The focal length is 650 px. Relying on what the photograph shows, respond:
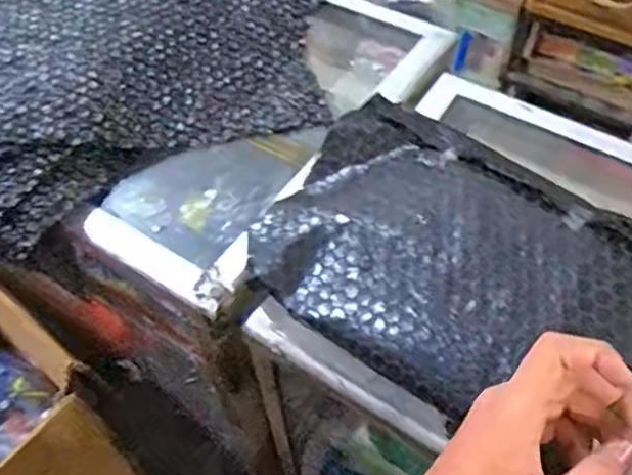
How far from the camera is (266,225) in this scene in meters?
0.544

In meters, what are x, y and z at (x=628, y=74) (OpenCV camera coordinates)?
(0.811, -0.425, 1.688)

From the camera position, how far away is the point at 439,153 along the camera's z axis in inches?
21.67

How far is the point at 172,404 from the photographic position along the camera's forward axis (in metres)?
0.884

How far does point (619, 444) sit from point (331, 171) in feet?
1.062

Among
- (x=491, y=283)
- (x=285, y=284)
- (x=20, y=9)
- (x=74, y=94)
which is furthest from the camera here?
(x=20, y=9)

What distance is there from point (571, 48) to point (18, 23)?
4.835 ft

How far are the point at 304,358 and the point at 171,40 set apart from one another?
1.219 feet

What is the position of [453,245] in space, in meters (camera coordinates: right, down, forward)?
(0.101, 0.005, 0.480)

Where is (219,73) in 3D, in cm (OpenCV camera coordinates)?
(-10.3, -17.6, 69.3)

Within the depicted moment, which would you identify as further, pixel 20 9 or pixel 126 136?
pixel 20 9

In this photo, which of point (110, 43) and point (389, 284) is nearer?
point (389, 284)

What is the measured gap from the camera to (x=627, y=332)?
420 mm

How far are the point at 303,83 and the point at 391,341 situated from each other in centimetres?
33.7

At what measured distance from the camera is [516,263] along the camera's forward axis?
0.461 metres

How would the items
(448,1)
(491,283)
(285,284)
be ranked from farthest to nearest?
(448,1)
(285,284)
(491,283)

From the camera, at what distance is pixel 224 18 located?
72.1 cm

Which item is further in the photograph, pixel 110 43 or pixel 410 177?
pixel 110 43

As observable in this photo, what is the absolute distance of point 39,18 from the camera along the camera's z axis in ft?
2.241

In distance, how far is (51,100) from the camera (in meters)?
0.620

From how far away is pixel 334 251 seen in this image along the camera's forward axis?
51.4 centimetres

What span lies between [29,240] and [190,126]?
0.190 metres

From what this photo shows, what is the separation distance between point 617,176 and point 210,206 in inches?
55.72
